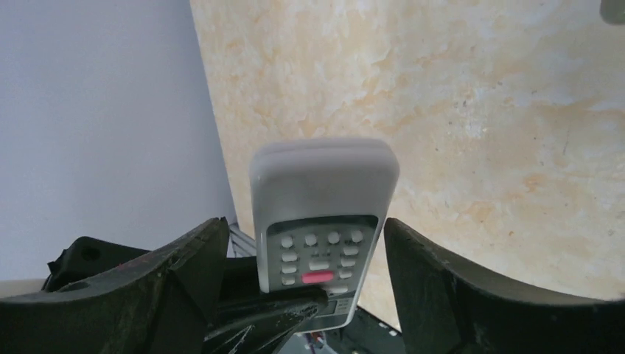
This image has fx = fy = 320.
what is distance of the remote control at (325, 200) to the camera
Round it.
About 12 centimetres.

